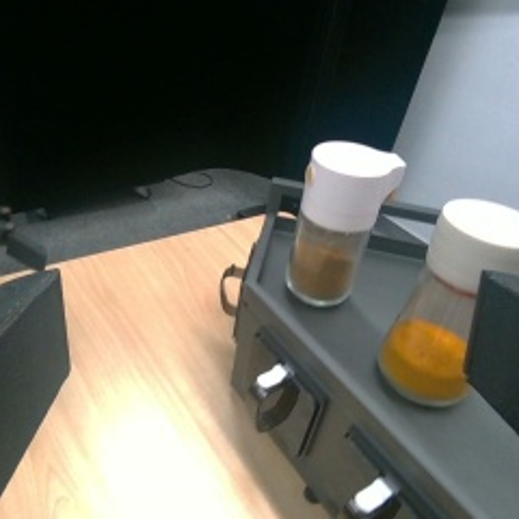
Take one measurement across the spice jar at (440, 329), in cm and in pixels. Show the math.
Actual size ≈ 14.0 cm
Edges: (407, 397), (502, 206)
Size in the image = √((502 − 407)² + (397 − 206)²) = 213 px
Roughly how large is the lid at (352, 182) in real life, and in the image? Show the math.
Actual size ≈ 7.0 cm
Edges: (340, 231), (362, 145)
Size in the image = √((362 − 340)² + (231 − 145)²) = 89 px
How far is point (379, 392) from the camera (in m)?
0.334
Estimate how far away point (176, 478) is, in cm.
40.3
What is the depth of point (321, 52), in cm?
163.9
